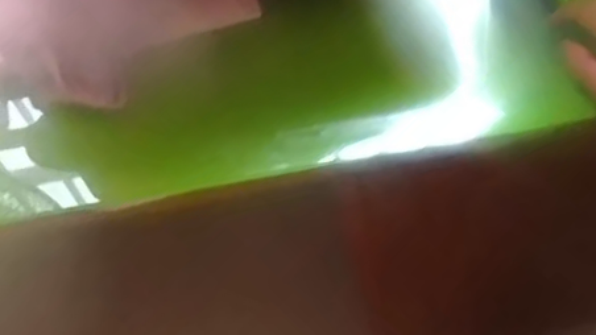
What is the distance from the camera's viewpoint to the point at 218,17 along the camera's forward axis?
0.61 m

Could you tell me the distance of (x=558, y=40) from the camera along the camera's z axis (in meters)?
0.52

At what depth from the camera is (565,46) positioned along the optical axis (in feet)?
1.69

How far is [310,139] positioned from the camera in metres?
0.54

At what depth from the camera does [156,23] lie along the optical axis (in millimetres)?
616
